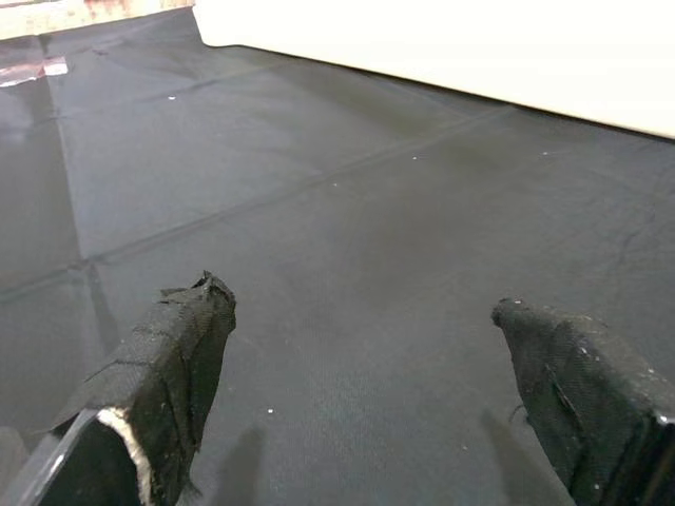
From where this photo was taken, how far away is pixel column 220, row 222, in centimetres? About 24.5 centimetres from the camera.
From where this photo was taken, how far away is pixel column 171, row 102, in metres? The depth is 0.369 metres.
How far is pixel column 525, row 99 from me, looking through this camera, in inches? About 12.1 inches.
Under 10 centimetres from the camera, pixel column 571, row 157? No
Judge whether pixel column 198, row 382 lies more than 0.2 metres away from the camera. No
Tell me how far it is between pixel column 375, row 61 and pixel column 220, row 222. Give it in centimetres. I'd say 21.1 centimetres.
